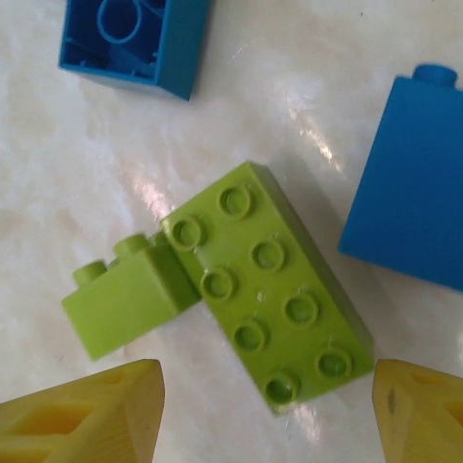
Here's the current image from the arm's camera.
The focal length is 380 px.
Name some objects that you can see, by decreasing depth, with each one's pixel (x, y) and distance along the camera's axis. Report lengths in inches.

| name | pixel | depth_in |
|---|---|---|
| blue toy brick | [141, 44] | 4.1 |
| green toy brick | [146, 286] | 3.8 |
| green toy brick | [295, 330] | 3.8 |

